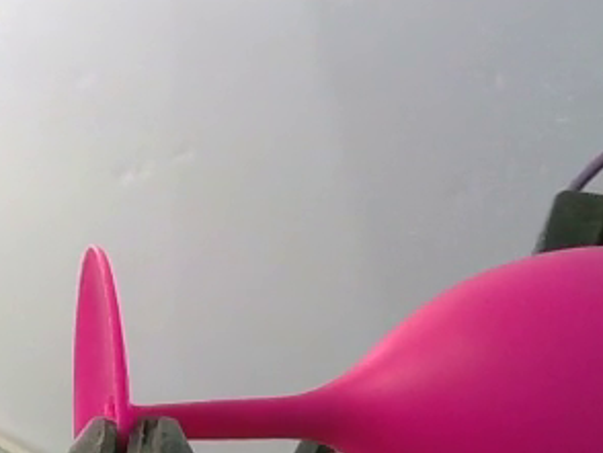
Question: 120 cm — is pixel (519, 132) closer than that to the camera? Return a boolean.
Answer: true

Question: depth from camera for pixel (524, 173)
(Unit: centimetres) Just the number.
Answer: 81.6

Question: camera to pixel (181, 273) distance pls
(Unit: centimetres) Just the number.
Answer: 89.0

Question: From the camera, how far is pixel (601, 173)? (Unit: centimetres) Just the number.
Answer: 75.3

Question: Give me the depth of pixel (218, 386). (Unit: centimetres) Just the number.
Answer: 89.7

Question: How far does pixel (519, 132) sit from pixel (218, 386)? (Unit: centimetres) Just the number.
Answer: 40.4

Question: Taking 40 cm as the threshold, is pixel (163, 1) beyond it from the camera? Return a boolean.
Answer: true

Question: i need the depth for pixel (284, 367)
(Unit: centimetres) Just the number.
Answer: 88.0

